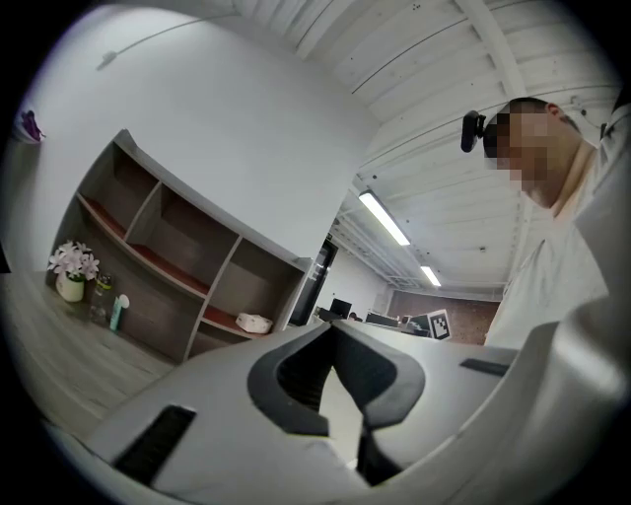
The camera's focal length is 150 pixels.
Does the camera see the spot at (325, 312) from a shorter distance than the tissues @ (255, 323)? (Y/N)
Answer:
N
which one closer to camera, the spot at (406, 138) or the spot at (218, 331)?
Answer:
the spot at (218, 331)
What depth does the camera see the spot at (212, 322) at?
Answer:
348mm
What's the depth to the spot at (245, 284)?
Answer:
528mm
